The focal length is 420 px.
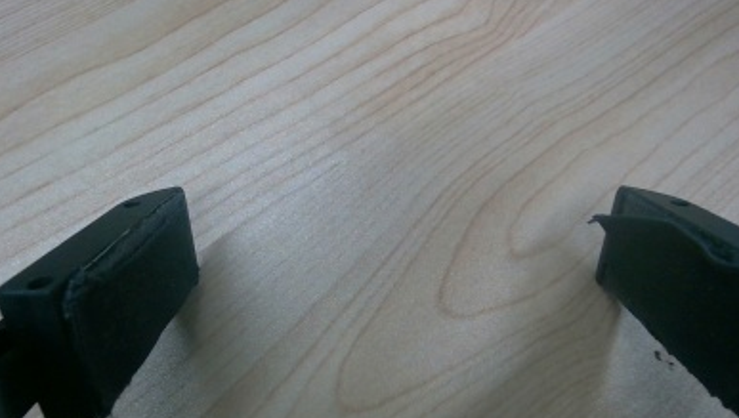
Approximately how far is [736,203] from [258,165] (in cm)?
12.9

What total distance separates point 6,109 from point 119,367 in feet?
0.334

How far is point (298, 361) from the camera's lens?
0.096 metres

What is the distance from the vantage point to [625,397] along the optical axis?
0.310 ft

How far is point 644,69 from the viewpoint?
4.94 inches

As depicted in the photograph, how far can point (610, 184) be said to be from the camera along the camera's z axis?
0.112 meters

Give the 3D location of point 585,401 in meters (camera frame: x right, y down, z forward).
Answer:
(0.049, 0.044, 0.094)

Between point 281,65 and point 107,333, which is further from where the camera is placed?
point 281,65

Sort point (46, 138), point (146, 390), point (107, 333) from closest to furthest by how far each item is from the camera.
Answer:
1. point (107, 333)
2. point (146, 390)
3. point (46, 138)

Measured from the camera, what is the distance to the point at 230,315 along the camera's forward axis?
0.326 feet

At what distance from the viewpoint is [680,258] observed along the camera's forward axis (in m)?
0.068

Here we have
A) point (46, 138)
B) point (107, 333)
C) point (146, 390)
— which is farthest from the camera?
point (46, 138)

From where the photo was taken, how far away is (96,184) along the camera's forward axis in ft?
0.365

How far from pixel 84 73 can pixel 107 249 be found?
89 mm

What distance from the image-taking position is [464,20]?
0.131 metres

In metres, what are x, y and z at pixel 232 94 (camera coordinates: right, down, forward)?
(-0.040, -0.033, 0.121)

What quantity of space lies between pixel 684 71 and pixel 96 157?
0.569 ft

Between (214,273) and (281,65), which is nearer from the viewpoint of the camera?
(214,273)

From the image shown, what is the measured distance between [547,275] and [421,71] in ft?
0.223

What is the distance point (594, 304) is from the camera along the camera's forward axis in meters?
0.102

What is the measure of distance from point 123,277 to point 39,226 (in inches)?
2.56

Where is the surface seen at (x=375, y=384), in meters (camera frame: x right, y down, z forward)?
(0.001, 0.040, 0.094)
